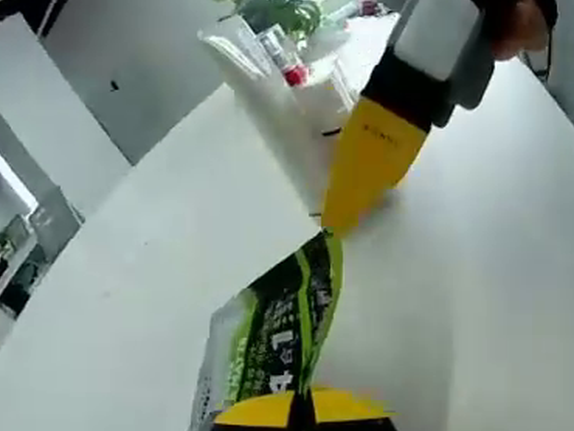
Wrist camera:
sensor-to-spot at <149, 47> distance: 249.7 cm.
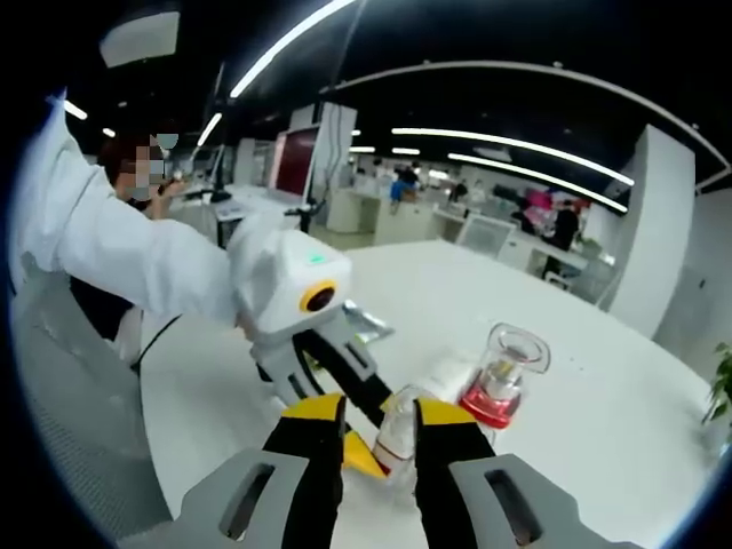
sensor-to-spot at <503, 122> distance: 306.7 cm.
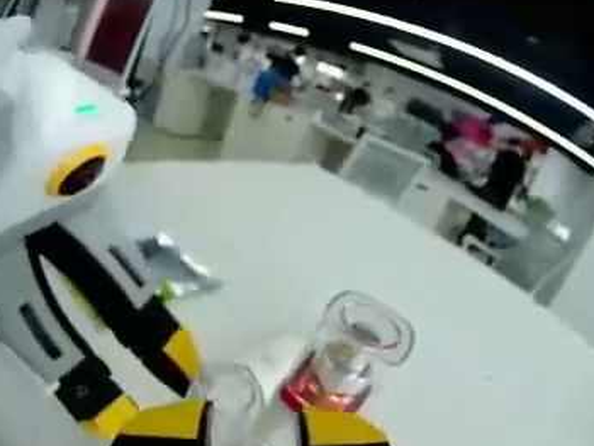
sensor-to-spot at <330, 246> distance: 62.7 cm.
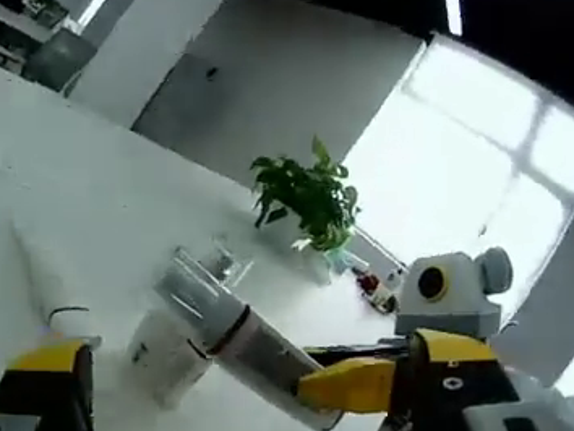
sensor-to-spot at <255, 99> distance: 302.8 cm.
